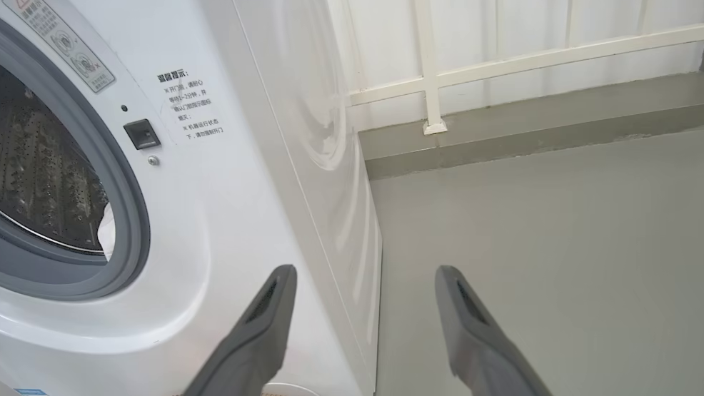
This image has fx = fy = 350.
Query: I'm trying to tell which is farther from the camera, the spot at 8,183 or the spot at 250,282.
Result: spot at 8,183
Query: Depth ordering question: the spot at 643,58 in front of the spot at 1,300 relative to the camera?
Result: no
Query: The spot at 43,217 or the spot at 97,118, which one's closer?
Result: spot at 97,118
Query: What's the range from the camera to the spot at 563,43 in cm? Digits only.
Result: 99.9
